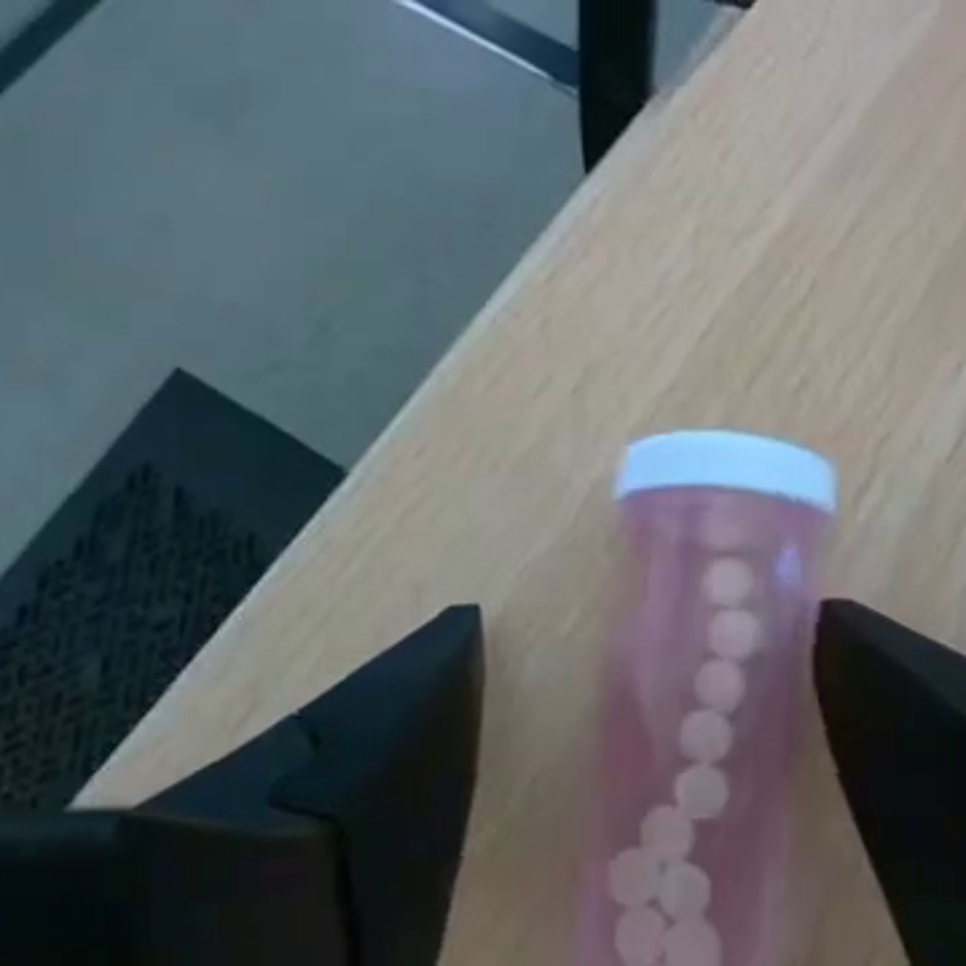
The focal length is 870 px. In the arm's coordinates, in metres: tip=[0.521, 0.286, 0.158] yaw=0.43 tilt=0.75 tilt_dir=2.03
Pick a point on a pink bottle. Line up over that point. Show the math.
Pink bottle: at (712, 682)
Going straight down, the gripper lands at: (650, 643)
Gap right in the image ≈ 0.007 m
Gap up in the image ≈ -0.006 m
Image right, in the arm's axes = (cos(yaw), sin(yaw)) = (cos(0.43), sin(0.43)) = (0.909, 0.417)
Image up, in the arm's axes = (-sin(yaw), cos(yaw)) = (-0.417, 0.909)
Move = gap right × image right + gap up × image up = 0.007 × (0.909, 0.417) + (-0.006) × (-0.417, 0.909) = (0.009, -0.003) m
Goal = tip + move = (0.521, 0.286) + (0.009, -0.003) = (0.530, 0.283) m
Distance to move = √(0.009² + (-0.003)²) = 0.009 m
Lined up before moving (within 0.02 m)? 0.009 < 0.02, so yes
